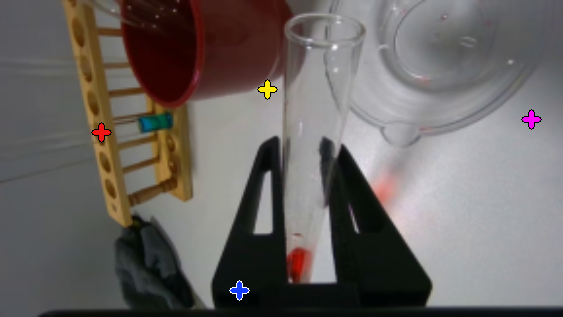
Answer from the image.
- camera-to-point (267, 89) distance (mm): 235
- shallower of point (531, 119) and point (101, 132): point (531, 119)
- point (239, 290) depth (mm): 67
